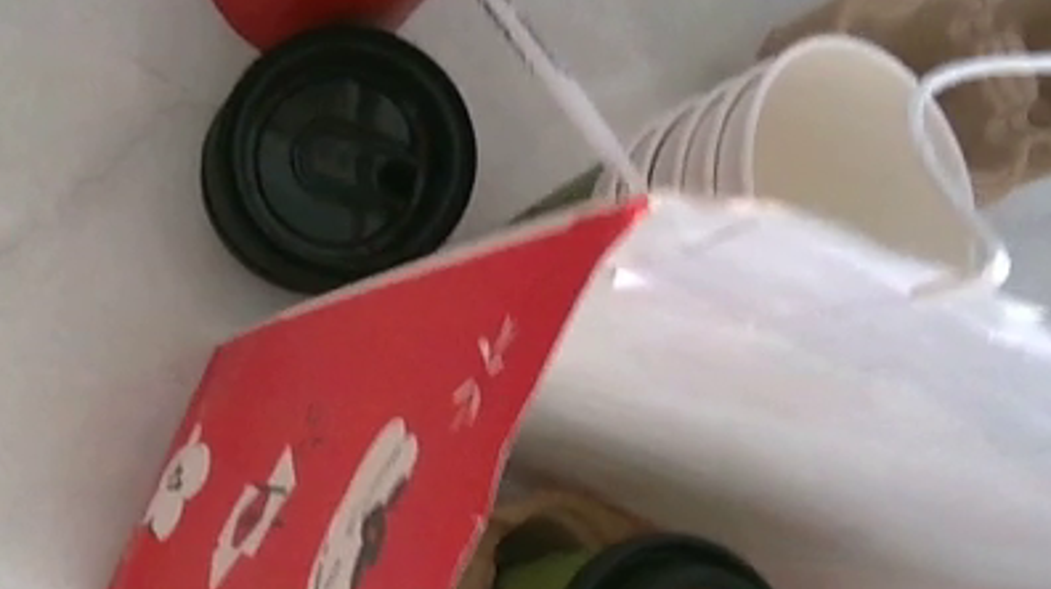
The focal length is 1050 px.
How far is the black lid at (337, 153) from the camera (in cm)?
36.7
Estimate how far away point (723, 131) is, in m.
0.29
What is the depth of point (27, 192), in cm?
37.0
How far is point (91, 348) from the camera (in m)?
0.37
